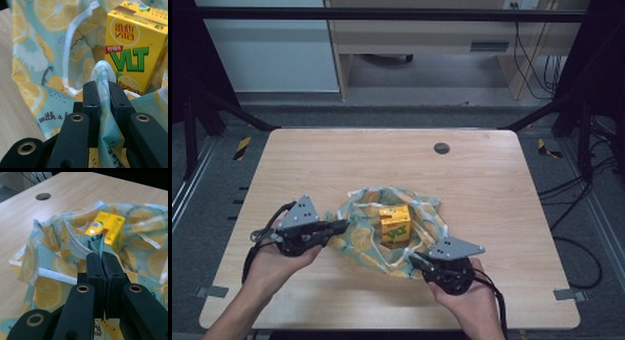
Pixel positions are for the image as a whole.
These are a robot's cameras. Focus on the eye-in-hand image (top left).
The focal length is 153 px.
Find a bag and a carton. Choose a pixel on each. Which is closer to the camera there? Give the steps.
Bag: at (44, 70), depth ≈ 21.1 cm
Carton: at (135, 45), depth ≈ 16.0 cm
Comparison: 16.0 < 21.1
Closer: carton
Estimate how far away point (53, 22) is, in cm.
20.2
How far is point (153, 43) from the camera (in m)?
0.146
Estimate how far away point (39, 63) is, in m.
0.210
